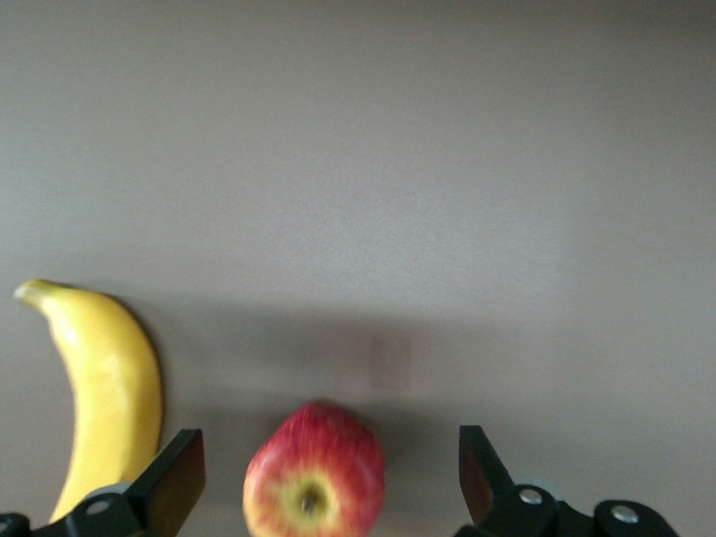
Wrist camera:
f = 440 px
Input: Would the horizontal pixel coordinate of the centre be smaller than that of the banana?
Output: no
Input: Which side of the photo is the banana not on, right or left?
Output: right
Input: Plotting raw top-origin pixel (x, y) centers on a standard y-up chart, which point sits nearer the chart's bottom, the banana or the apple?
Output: the banana
